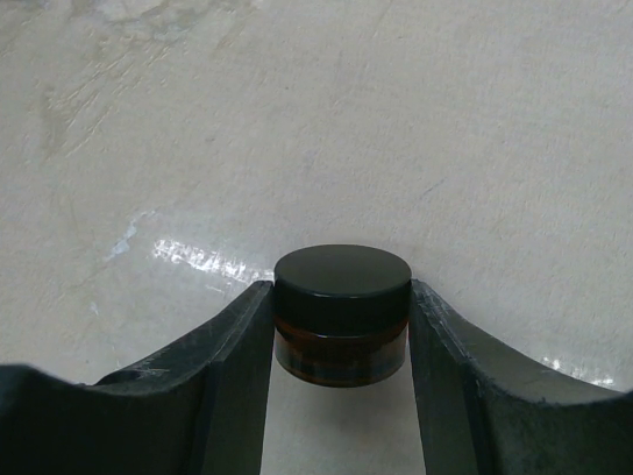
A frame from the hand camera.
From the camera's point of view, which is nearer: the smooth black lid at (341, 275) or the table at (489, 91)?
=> smooth black lid
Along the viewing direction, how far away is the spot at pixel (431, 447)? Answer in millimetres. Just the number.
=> 108
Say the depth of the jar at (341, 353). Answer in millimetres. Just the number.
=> 130
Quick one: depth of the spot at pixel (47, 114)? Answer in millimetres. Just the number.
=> 219
